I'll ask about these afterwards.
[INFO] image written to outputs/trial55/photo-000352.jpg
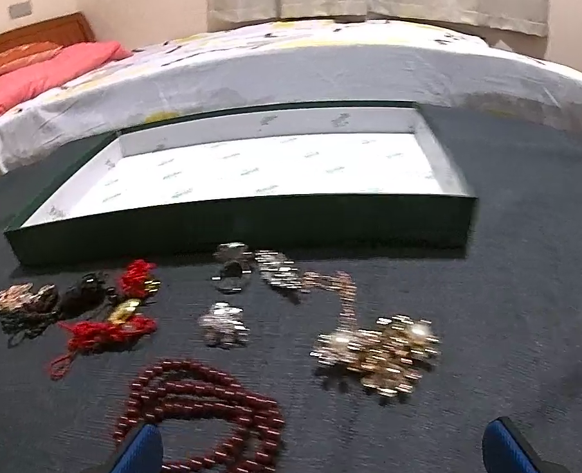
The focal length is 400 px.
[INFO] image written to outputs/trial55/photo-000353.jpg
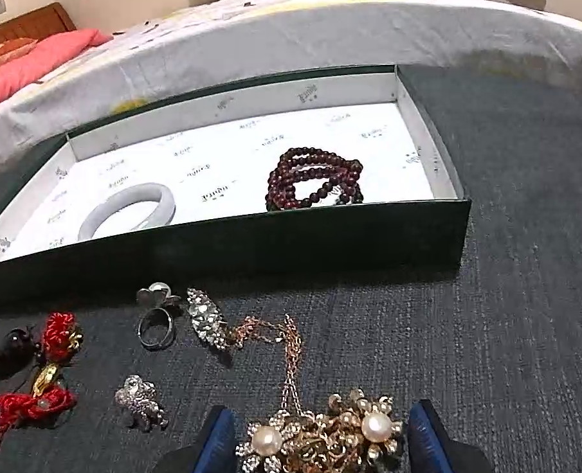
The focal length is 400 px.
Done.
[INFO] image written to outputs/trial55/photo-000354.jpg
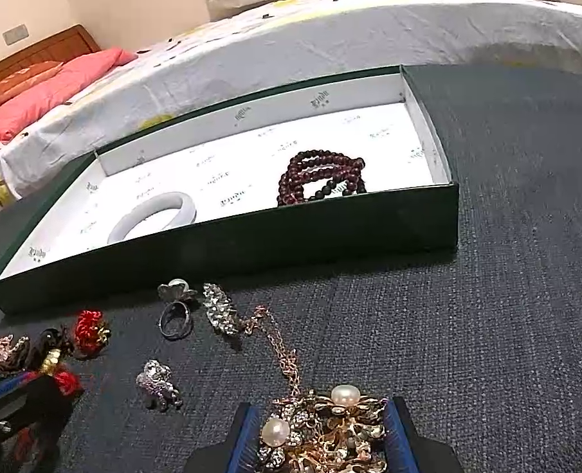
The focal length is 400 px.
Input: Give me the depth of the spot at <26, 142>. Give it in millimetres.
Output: Roughly 753 mm
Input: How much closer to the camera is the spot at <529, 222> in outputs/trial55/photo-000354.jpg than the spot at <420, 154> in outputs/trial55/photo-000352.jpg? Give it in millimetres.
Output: 165 mm
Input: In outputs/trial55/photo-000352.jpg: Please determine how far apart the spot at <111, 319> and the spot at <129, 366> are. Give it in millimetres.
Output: Roughly 35 mm
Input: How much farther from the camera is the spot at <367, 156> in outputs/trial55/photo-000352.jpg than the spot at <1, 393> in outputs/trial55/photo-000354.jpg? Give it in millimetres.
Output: 199 mm
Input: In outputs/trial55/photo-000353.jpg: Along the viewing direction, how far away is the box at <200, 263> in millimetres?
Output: Roughly 172 mm
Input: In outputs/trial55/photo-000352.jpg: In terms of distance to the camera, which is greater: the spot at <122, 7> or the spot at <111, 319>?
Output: The spot at <122, 7>
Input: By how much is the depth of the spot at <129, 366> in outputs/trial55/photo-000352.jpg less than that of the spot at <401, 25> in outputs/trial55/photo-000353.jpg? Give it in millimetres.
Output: 304 mm
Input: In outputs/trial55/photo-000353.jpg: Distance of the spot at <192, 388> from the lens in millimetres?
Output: Roughly 139 mm
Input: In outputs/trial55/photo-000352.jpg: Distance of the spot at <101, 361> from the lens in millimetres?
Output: Roughly 173 mm
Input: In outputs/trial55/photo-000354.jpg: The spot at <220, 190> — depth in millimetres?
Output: Roughly 278 mm
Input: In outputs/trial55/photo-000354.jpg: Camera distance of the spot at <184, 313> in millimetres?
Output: Roughly 188 mm
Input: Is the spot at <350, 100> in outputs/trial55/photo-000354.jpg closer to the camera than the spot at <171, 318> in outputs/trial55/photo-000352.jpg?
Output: No
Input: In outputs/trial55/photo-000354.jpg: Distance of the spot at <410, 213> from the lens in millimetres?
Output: Roughly 160 mm
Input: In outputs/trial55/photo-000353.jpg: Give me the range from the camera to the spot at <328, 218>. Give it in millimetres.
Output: Roughly 152 mm
